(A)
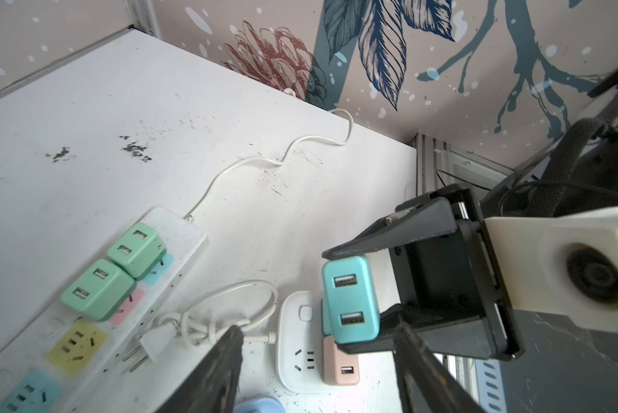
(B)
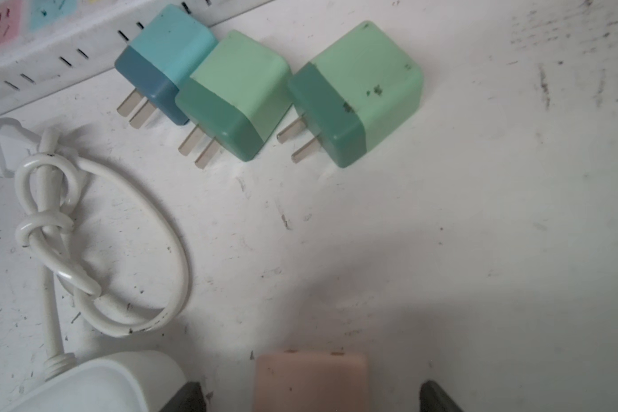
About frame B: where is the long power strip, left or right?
left
